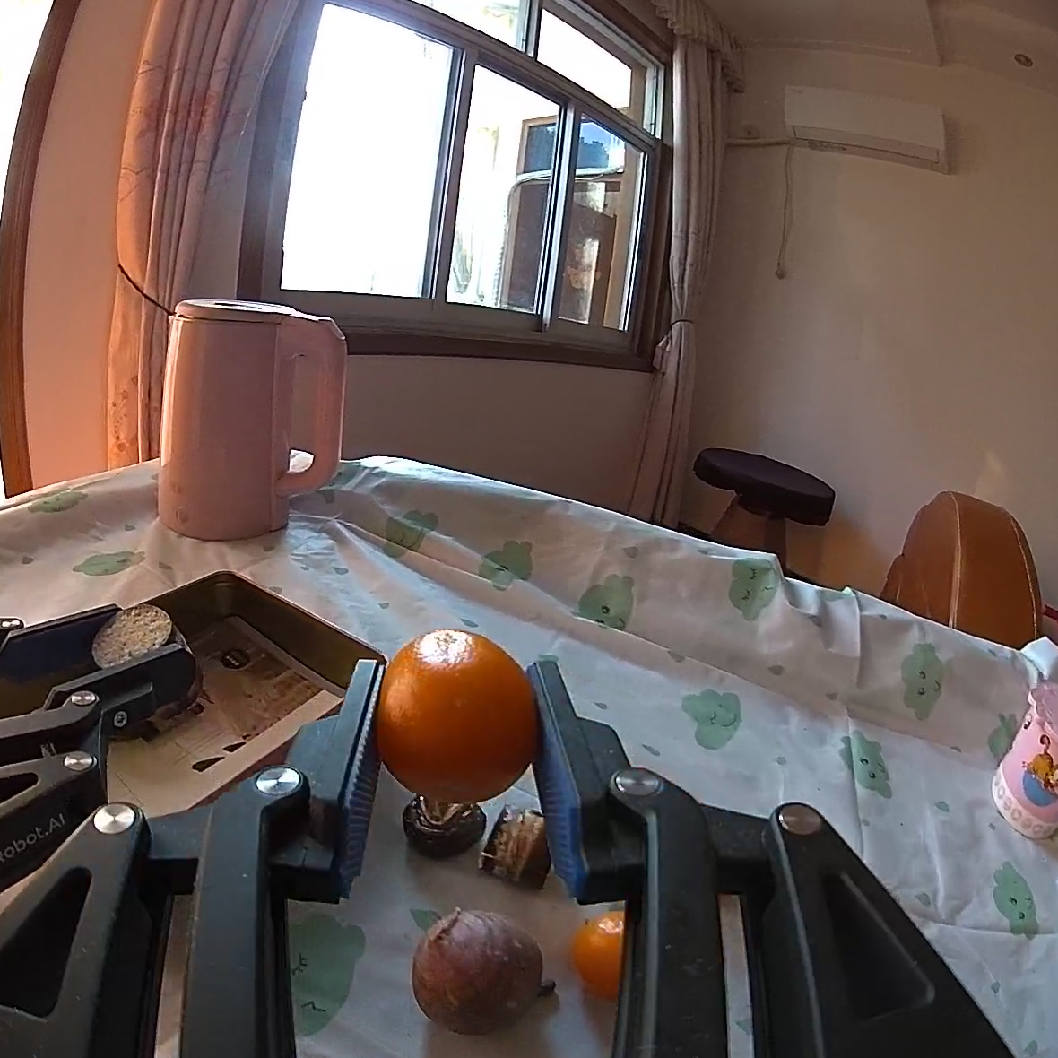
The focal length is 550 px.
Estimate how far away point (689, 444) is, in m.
2.41
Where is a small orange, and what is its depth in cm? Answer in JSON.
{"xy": [456, 728], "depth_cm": 9.5}
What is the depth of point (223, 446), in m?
0.46
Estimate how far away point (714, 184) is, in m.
1.85
